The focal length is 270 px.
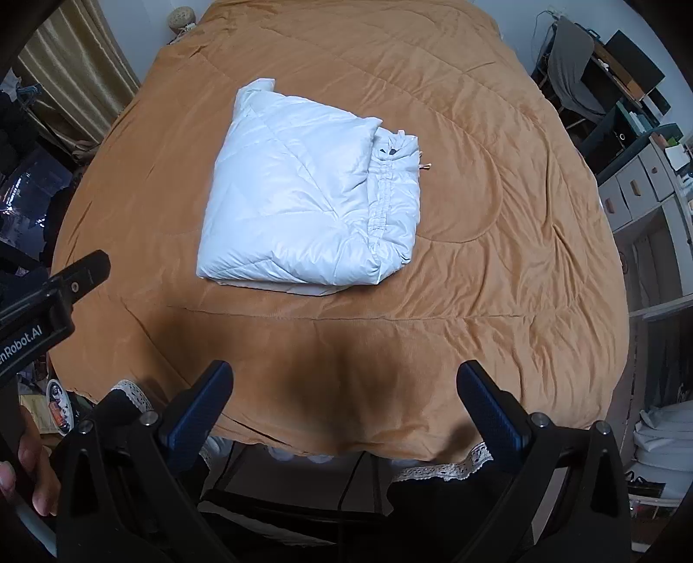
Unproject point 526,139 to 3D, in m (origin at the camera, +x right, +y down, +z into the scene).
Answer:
(0.474, -0.375, 0.492)

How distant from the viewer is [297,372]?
1.170ft

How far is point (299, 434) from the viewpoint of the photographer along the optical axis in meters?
0.34

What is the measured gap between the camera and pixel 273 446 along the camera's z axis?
1.160ft

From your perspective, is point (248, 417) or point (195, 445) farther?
point (248, 417)

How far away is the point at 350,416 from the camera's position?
0.34 metres

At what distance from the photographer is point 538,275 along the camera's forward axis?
0.41 meters

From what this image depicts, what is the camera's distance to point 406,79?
1.796 feet

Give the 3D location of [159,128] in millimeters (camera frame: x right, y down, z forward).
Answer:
(-483, -415, 497)

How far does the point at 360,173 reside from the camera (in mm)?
330

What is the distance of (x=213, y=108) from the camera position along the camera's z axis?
0.51 metres

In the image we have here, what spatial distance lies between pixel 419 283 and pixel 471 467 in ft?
0.98

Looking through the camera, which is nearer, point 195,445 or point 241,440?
point 195,445

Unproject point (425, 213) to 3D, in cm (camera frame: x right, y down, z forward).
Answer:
(14.5, -12.4, 43.7)

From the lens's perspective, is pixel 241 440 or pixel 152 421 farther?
pixel 241 440

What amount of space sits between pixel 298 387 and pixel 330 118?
399mm

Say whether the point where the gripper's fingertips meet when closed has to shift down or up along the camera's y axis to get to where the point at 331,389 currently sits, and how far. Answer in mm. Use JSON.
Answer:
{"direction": "down", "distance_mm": 105}

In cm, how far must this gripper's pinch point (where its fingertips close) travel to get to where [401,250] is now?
22.3

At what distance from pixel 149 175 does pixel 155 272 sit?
0.26 meters

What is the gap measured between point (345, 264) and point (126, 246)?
465 millimetres

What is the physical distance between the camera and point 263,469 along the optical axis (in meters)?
0.77

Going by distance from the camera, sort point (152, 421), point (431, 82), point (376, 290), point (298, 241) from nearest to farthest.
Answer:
point (152, 421) → point (298, 241) → point (376, 290) → point (431, 82)

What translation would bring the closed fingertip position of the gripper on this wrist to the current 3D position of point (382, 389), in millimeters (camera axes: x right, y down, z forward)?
(54, 105, 213)

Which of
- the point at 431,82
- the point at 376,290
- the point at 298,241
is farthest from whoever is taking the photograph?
the point at 431,82

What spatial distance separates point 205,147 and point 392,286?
0.49 meters

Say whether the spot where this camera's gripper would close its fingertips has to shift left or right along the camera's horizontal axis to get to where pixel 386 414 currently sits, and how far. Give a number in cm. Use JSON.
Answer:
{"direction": "right", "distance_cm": 6.1}

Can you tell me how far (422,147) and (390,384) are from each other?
441 mm
